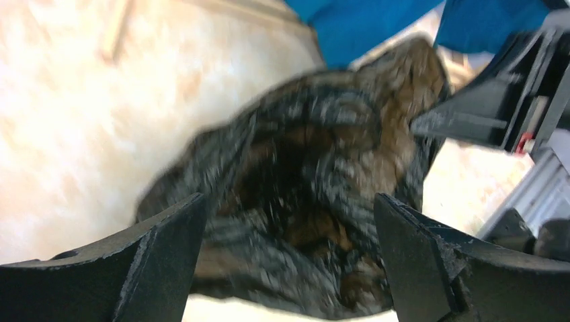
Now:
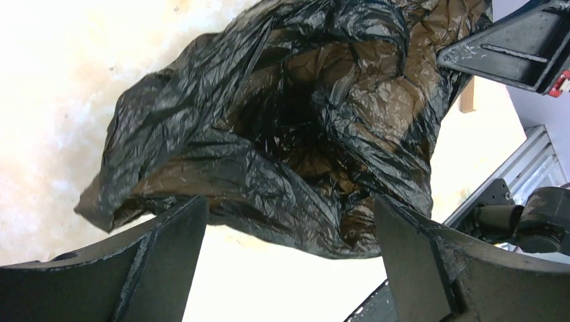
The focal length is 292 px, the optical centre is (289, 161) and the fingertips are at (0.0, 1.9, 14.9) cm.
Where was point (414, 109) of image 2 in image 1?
[396, 174]
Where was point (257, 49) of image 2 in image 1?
[248, 137]
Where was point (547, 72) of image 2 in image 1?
[510, 133]
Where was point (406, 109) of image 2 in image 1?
[390, 173]
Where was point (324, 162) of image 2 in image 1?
[326, 219]
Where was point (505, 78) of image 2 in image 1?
[475, 139]
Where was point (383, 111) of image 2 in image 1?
[369, 176]
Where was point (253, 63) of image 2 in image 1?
[247, 148]
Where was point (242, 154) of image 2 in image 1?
[246, 236]
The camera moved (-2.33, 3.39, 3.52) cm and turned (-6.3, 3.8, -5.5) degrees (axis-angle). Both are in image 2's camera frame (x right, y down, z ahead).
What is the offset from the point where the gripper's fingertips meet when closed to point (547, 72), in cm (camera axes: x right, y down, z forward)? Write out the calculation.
Same point in image 1: (510, 133)
Lens distortion: small
Without the rotation = (510, 133) rotated by (6.3, -3.8, 5.5) degrees = (487, 122)
Shift in x = 487 - 547 = -60 px
Pixels from centre = 487 - 289 = 198 px
Depth = (focal length * move right - pixels from centre * move ahead) / shift = (292 * (-2.33) - 198 * 3.52) / (-60) = (-680.36 - 696.96) / (-60) = -1377.32 / (-60) = 23.0 cm
Right of the camera ~ 20.6 cm
Down from the camera ~ -7.1 cm
Offset = (right, down, depth) - fingertips = (20.6, -7.1, 23.0) - (0.0, 1.9, 14.9) = (20.6, -9.0, 8.1) cm
If I closed now, would that point be between the fingertips? no
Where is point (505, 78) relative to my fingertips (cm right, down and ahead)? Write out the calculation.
Same point in image 1: (475, 139)
Lens distortion: small
Without the rotation = (475, 139) rotated by (6.3, -3.8, 5.5) degrees = (453, 125)
Shift in x = 453 - 505 = -52 px
Pixels from centre = 453 - 289 = 164 px
Depth = (focal length * move right - pixels from centre * move ahead) / shift = (292 * (-2.33) - 164 * 3.52) / (-52) = (-680.36 - 577.28) / (-52) = -1257.64 / (-52) = 24.2 cm
Right of the camera ~ 18.2 cm
Down from the camera ~ -7.0 cm
Offset = (right, down, depth) - fingertips = (18.2, -7.0, 24.2) - (0.0, 1.9, 14.9) = (18.2, -8.9, 9.3) cm
If I closed now, would that point be between the fingertips? no
